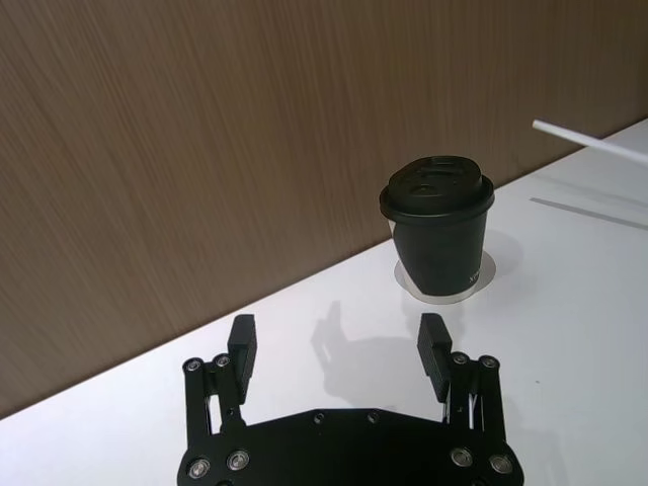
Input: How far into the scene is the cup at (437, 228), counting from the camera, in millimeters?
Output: 294 millimeters
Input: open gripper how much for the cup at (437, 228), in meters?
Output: 0.078 meters
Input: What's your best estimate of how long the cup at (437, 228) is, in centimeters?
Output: 11.7 centimeters
